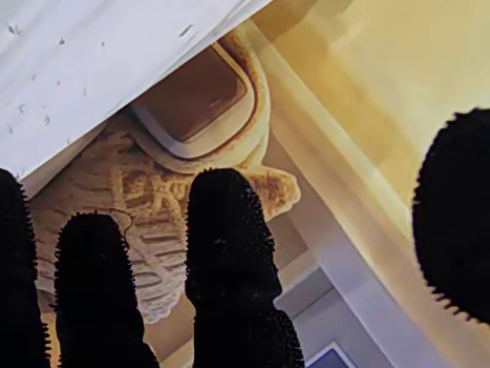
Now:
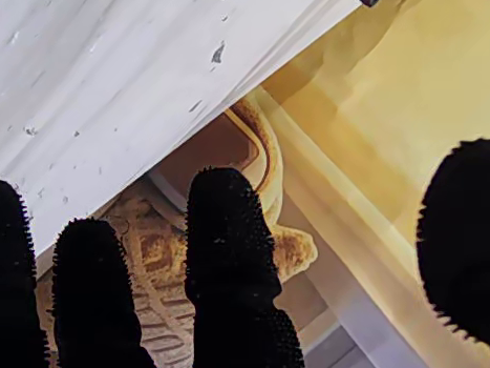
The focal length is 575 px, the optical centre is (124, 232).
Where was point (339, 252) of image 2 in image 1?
[322, 194]
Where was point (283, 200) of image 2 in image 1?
[269, 140]
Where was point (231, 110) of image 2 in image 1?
[220, 45]
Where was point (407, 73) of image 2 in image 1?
[401, 15]
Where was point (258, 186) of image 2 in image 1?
[244, 125]
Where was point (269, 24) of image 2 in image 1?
out of view
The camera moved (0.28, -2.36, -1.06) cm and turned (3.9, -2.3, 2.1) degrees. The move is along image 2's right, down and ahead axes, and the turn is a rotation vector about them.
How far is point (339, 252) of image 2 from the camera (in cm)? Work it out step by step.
In image 1: (322, 194)
Lens distortion: small
With the camera's turn undone = (322, 194) rotated by (-3.9, 2.3, -2.1) degrees = (347, 225)
Parallax in y = 225 - 252 = -27 px
Pixels from centre = 225 - 232 = -7 px
Depth = (focal length · move down - pixels from centre · move ahead) / parallax = (575 · (-2.36) - (-7) · (-1.06)) / (-27) = (-1357 - 7.42) / (-27) = -1364.42 / (-27) = 50.5 cm
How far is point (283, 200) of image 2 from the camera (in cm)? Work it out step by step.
In image 1: (269, 140)
Lens distortion: small
With the camera's turn undone = (269, 140) rotated by (-3.9, 2.3, -2.1) degrees = (290, 173)
Parallax in y = 173 - 200 = -27 px
Pixels from centre = 173 - 232 = -59 px
Depth = (focal length · move down - pixels from centre · move ahead) / parallax = (575 · (-2.36) - (-59) · (-1.06)) / (-27) = (-1357 - 62.54) / (-27) = -1419.54 / (-27) = 52.6 cm
